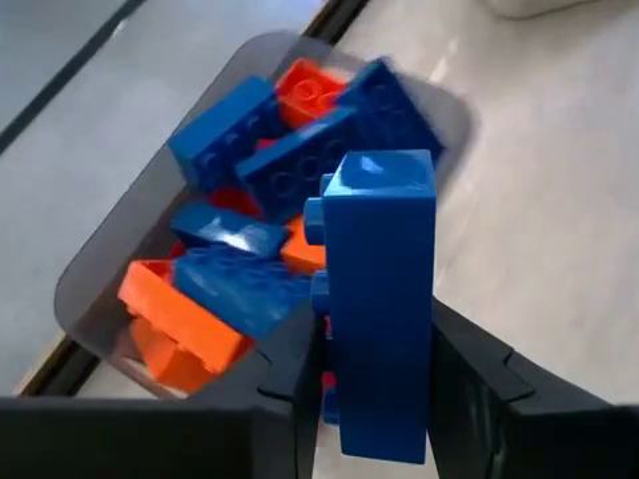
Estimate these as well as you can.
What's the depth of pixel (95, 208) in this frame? Maybe 1.200 m.
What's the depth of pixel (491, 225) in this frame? Maybe 0.279 m.
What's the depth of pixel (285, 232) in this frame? Maybe 0.200 m.
